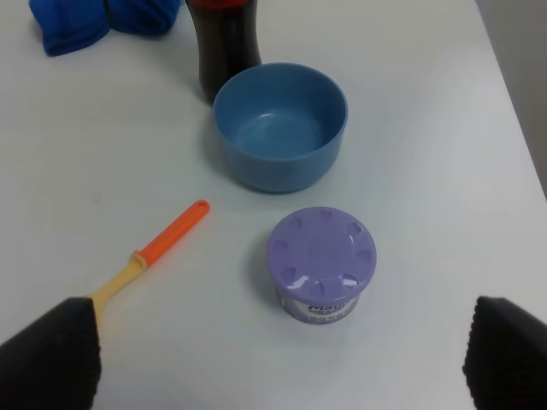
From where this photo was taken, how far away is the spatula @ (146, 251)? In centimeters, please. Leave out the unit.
41.0

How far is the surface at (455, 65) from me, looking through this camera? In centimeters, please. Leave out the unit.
55.9

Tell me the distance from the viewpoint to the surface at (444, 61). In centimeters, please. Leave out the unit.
56.3

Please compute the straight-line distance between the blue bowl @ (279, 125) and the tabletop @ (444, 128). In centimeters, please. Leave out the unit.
15.9

